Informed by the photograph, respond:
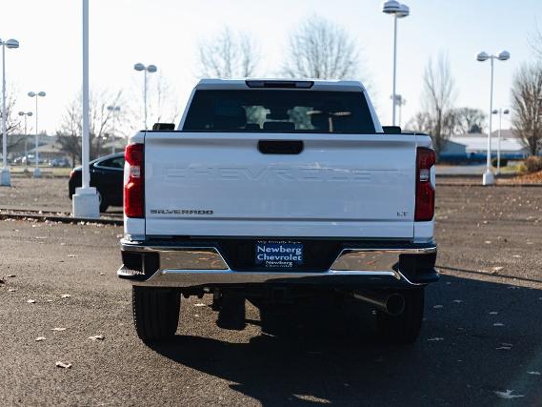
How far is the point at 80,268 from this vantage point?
994 cm

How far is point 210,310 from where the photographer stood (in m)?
7.46

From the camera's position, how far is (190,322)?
6.88 metres

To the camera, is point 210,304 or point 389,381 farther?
point 210,304

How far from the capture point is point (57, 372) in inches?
207

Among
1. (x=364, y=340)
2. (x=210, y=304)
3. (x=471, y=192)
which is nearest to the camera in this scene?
(x=364, y=340)

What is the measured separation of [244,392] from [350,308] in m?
3.10

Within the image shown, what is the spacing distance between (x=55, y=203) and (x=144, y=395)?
729 inches

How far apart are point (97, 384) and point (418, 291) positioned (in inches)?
95.2

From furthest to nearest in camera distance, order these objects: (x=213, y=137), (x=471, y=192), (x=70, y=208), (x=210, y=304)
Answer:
1. (x=471, y=192)
2. (x=70, y=208)
3. (x=210, y=304)
4. (x=213, y=137)

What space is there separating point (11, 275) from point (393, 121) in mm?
22740

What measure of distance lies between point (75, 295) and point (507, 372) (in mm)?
4595

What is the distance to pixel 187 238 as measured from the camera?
200 inches

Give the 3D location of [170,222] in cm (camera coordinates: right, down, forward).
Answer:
(-65, 12, 506)

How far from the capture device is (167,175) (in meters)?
5.03

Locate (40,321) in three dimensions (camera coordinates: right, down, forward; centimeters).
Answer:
(-203, 104, 683)

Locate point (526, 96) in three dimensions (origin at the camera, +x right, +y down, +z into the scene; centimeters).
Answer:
(2015, -842, 6054)

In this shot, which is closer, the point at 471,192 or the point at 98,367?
the point at 98,367

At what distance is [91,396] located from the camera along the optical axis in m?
4.72

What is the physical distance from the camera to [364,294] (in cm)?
541

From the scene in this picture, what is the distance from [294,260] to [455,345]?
182 centimetres

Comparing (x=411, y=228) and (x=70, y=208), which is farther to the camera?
(x=70, y=208)

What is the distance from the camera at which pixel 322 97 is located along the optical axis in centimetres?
704
